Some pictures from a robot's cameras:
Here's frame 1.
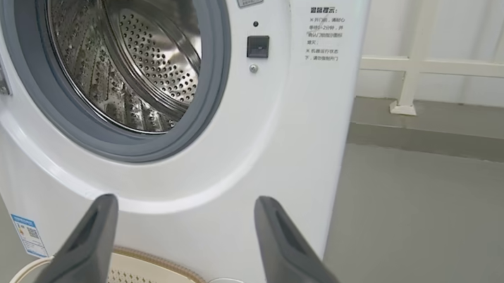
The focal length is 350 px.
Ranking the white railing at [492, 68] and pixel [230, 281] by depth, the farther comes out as the white railing at [492, 68].
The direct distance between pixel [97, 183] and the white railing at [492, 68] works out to 1097mm.
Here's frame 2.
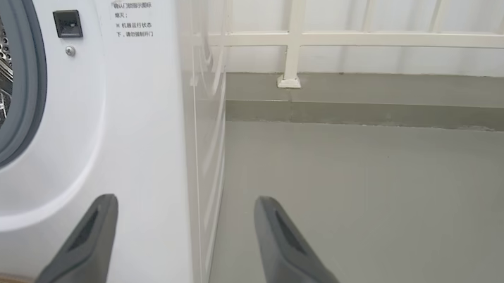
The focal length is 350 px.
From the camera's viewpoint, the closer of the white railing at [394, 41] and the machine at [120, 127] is the machine.
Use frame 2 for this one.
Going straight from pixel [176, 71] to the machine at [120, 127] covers 73mm.
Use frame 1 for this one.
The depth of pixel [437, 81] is 1223mm.
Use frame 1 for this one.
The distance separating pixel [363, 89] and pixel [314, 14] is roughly 979mm.
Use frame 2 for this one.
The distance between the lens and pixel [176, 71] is 261mm.
